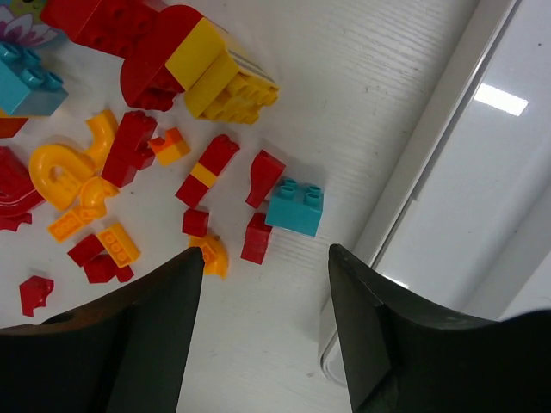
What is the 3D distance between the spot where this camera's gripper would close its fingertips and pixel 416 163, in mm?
93

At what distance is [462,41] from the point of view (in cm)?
17.8

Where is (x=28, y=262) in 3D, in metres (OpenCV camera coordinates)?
(-0.213, 0.046, 0.289)

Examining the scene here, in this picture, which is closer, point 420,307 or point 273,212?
point 420,307

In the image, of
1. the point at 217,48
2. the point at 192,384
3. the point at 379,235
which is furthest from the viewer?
the point at 192,384

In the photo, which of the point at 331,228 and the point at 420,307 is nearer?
the point at 420,307

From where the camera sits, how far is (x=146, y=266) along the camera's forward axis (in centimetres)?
27.1

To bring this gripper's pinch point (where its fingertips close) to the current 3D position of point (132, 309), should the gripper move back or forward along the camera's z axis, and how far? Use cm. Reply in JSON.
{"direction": "back", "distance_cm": 6.9}

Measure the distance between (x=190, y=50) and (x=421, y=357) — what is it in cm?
16.8

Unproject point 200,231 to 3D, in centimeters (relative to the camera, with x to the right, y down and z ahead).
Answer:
(-5.5, 1.6, 24.2)

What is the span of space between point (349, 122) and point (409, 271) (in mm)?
108

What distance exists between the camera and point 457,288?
0.230 meters

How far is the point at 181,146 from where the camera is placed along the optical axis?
0.722 feet

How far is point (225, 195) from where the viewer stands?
0.782ft

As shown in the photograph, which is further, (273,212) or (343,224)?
(343,224)

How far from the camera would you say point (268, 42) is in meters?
0.198

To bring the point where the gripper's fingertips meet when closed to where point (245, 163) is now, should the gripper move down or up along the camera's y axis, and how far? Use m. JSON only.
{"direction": "up", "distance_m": 0.049}

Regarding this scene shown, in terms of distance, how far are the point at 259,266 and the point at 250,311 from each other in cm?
4.3

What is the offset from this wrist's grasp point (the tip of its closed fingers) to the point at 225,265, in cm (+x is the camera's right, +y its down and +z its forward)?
(-3.4, 2.3, 10.6)

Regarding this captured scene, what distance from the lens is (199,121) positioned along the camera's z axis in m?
0.221

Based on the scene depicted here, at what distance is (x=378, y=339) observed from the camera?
0.076 meters

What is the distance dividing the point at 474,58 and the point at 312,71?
8.5 centimetres

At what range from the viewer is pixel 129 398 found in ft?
0.251

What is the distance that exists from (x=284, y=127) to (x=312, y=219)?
0.061m

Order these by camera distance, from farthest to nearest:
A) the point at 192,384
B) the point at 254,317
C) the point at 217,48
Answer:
the point at 192,384 → the point at 254,317 → the point at 217,48

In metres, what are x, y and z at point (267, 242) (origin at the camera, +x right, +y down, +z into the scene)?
(-0.007, 0.022, 0.229)

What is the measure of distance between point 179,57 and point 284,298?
182mm
